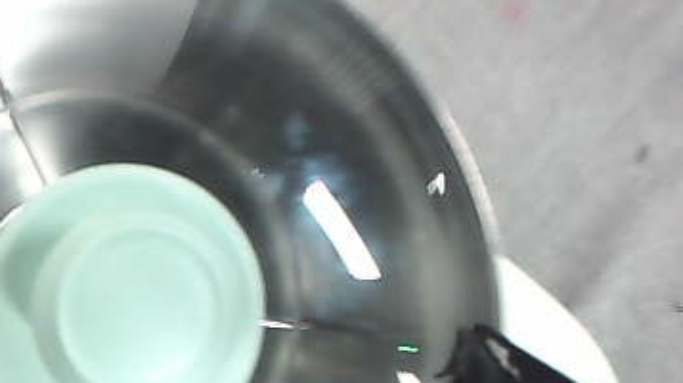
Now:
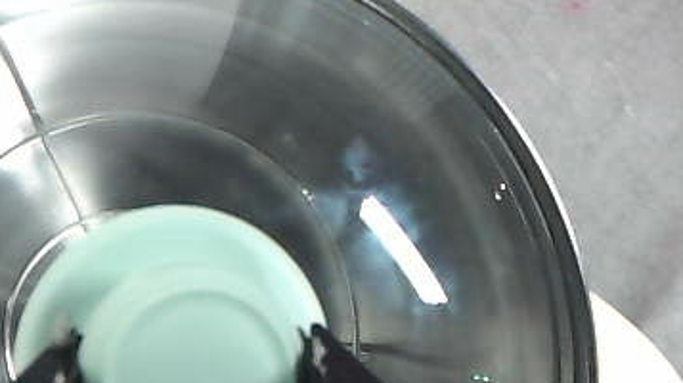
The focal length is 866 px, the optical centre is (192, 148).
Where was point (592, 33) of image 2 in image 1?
[531, 39]
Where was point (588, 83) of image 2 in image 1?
[527, 85]
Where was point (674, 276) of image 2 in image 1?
[603, 267]
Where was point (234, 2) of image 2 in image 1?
out of view
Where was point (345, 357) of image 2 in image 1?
on the gripper
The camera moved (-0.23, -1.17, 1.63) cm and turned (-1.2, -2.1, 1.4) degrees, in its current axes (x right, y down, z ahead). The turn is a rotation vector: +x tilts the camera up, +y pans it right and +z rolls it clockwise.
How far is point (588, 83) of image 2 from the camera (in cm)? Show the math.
Same point in image 1: (527, 85)
Lens distortion: small
Corrected for the turn = (527, 85) rotated by (1.2, 2.1, -1.4) degrees = (563, 57)
Shift in y = 57 - 83 = -26 px
Pixels from centre = 57 - 148 = -91 px
Depth = (focal length * move down - pixels from centre * move ahead) / shift = (866 * (-1.17) - (-91) * 1.63) / (-26) = (-1013.22 - (-148.33)) / (-26) = -864.89 / (-26) = 33.3 cm
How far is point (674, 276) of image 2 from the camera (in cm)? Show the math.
Same point in image 1: (603, 267)
Lens distortion: small
Corrected for the turn = (603, 267) rotated by (1.2, 2.1, -1.4) degrees = (644, 240)
Shift in y = 240 - 276 = -36 px
Pixels from centre = 240 - 148 = 92 px
Depth = (focal length * move down - pixels from centre * move ahead) / shift = (866 * (-1.17) - 92 * 1.63) / (-36) = (-1013.22 - 149.96) / (-36) = -1163.18 / (-36) = 32.3 cm
